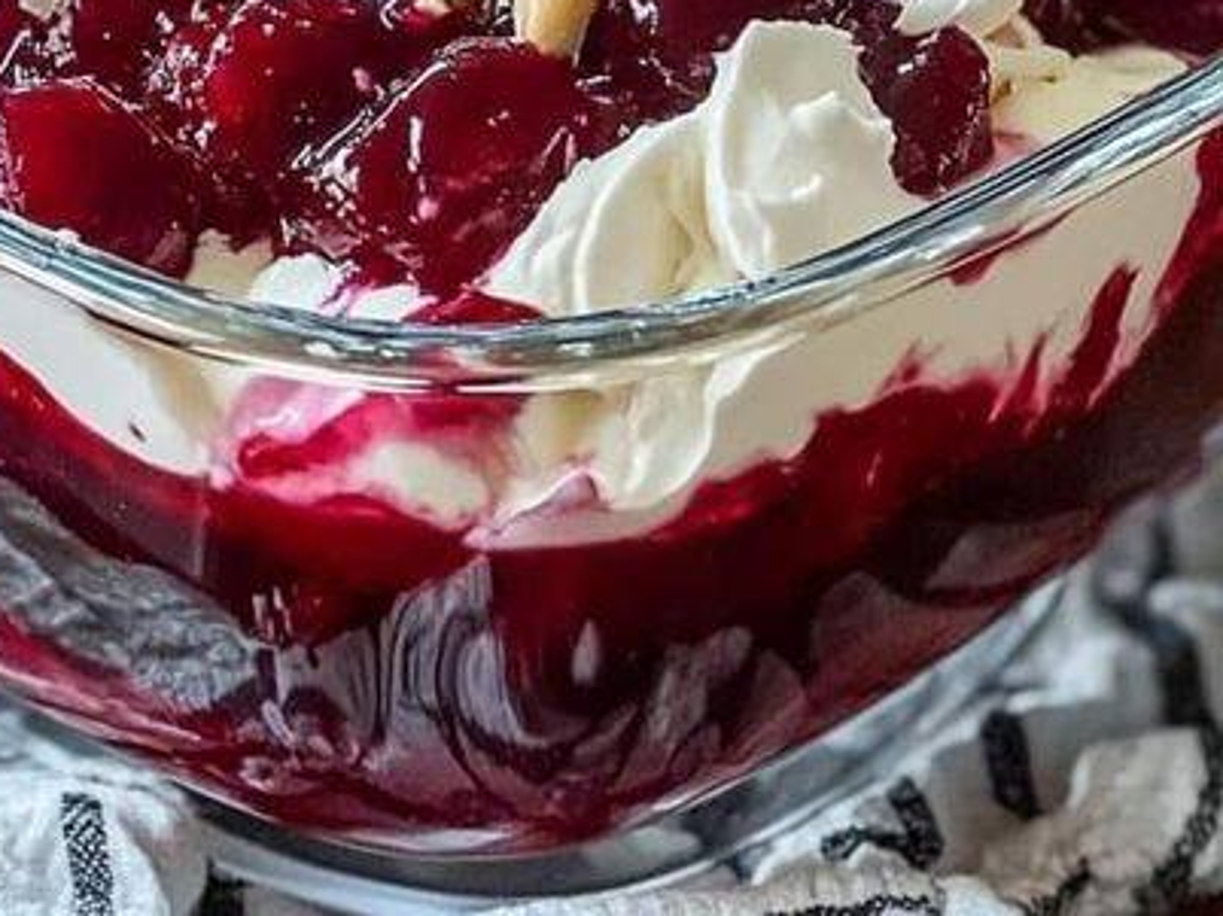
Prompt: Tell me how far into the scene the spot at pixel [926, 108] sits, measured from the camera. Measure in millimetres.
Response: Approximately 361 mm.

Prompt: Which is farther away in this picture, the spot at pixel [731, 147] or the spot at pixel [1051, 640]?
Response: The spot at pixel [1051, 640].

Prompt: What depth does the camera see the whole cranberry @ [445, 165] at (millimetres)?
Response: Approximately 353 mm.

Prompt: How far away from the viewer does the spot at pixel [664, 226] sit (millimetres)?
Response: Approximately 353 mm.

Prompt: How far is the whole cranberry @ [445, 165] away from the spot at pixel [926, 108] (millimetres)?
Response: Approximately 36 mm.

